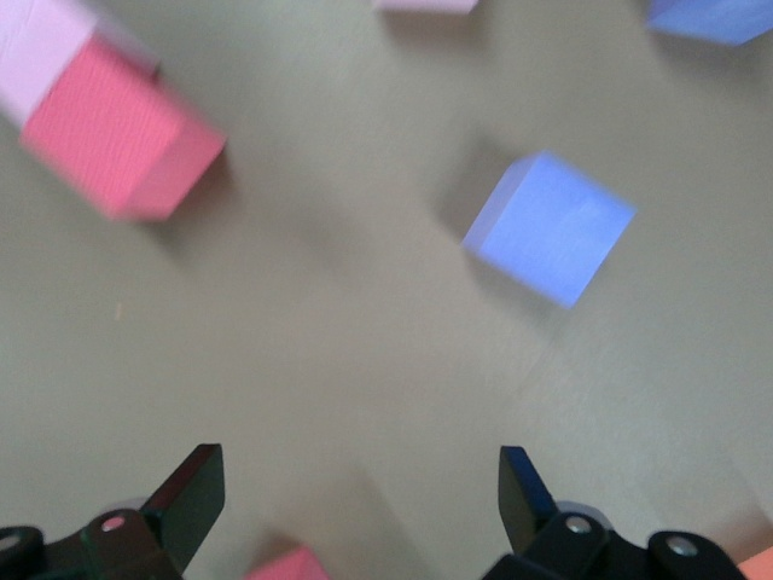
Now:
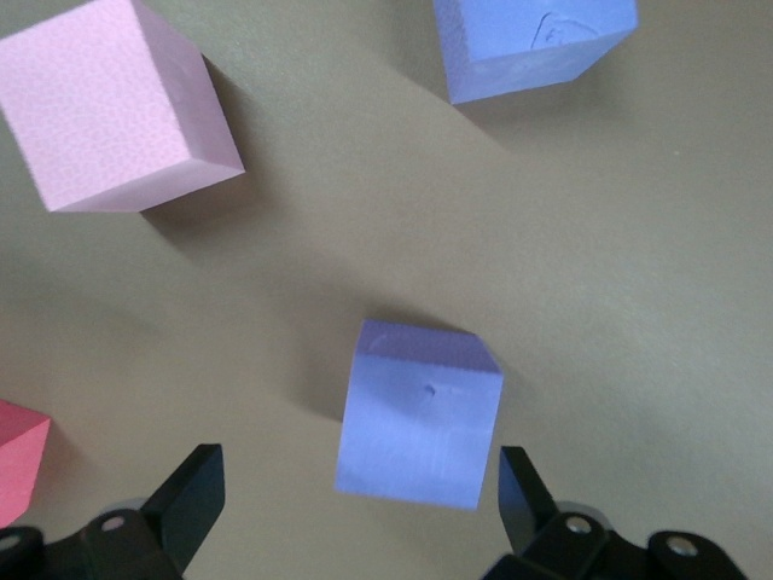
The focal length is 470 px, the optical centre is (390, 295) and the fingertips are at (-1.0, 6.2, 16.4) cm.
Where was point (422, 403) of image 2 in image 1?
[568, 214]
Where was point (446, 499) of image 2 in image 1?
[552, 293]
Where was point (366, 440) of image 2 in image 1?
[519, 220]
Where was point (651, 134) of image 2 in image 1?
out of view
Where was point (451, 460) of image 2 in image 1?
[568, 265]
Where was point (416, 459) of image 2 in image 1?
[545, 254]
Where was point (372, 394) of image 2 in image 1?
[538, 191]
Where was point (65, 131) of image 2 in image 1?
out of view
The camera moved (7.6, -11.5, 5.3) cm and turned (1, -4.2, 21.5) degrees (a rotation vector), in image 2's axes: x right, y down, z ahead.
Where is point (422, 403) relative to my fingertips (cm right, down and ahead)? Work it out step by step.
Match in image 1: (568, 214)
Lens distortion: small
With the camera's turn undone = (568, 214) rotated by (-1, 4.2, -21.5) degrees = (565, 153)
Parallax in y = 153 - 403 = -250 px
Pixels from centre = 153 - 295 = -142 px
Depth = (focal length * move down - pixels from centre * move ahead) / parallax = (470 * (-11.5) - (-142) * 5.3) / (-250) = (-5405 - (-752.6)) / (-250) = -4652.4 / (-250) = 18.6 cm
Right of the camera = (x - centre x) * depth / focal length = (422 - 390) * 18.6 / 470 = 1.3 cm
Down from the camera = (y - centre y) * depth / focal length = (403 - 295) * 18.6 / 470 = 4.3 cm
Offset = (right, down, depth) - fingertips = (1.3, 4.3, 18.6) - (-1.0, 6.2, 16.4) = (2.3, -1.9, 2.2) cm
If I closed now, would that point be between the fingertips? no
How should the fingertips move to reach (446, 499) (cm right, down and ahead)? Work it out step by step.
Match in image 1: (552, 293)
Lens distortion: small
With the camera's turn undone = (552, 293) rotated by (-1, 4.2, -21.5) degrees = (580, 234)
Parallax in y = 234 - 499 = -265 px
Pixels from centre = 234 - 295 = -61 px
Depth = (focal length * move down - pixels from centre * move ahead) / parallax = (470 * (-11.5) - (-61) * 5.3) / (-265) = (-5405 - (-323.3)) / (-265) = -5081.7 / (-265) = 19.2 cm
Right of the camera = (x - centre x) * depth / focal length = (446 - 390) * 19.2 / 470 = 2.3 cm
Down from the camera = (y - centre y) * depth / focal length = (499 - 295) * 19.2 / 470 = 8.3 cm
Offset = (right, down, depth) - fingertips = (2.3, 8.3, 19.2) - (-1.0, 6.2, 16.4) = (3.3, 2.1, 2.8) cm
If I closed now, would that point be between the fingertips? no
